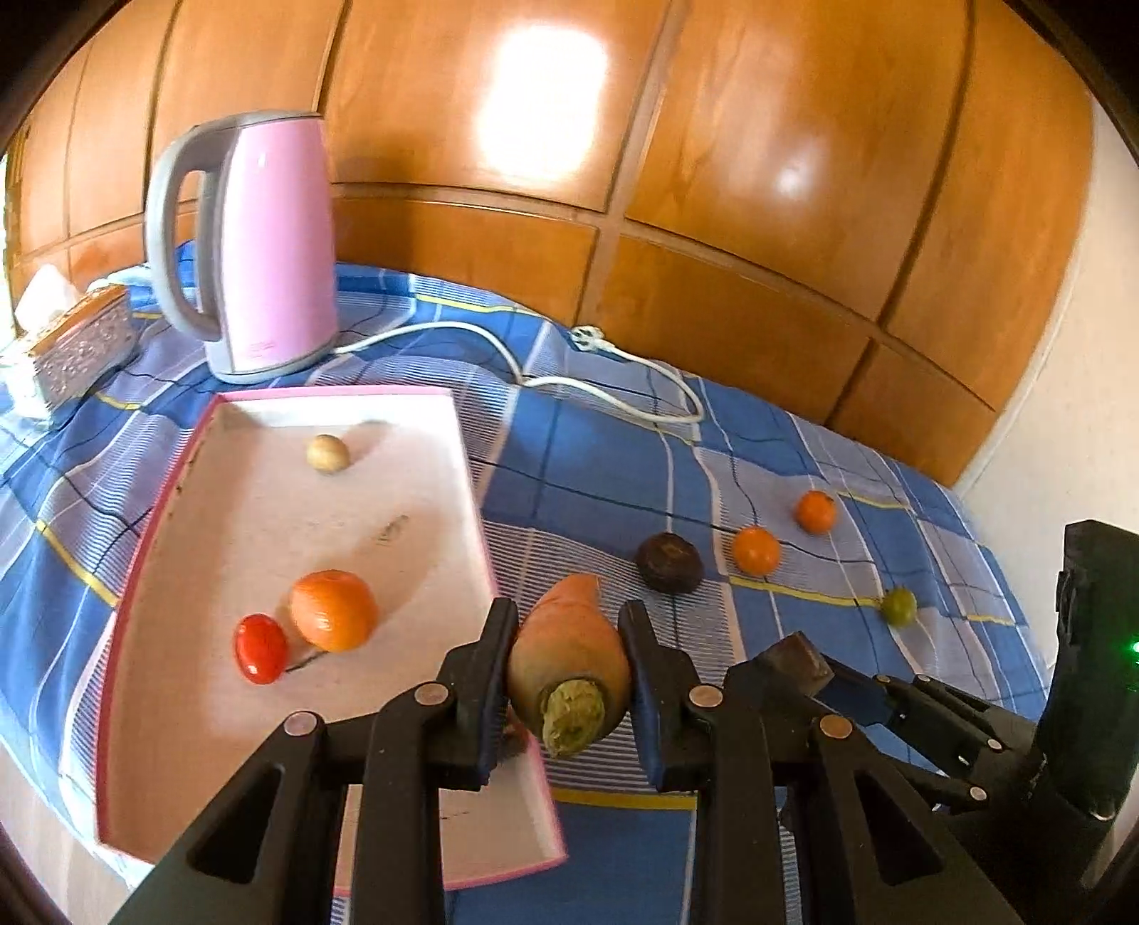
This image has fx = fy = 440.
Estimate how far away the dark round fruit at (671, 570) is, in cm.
26.4
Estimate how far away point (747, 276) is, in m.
0.446
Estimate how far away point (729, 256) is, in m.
0.435
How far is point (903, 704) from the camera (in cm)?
11.9
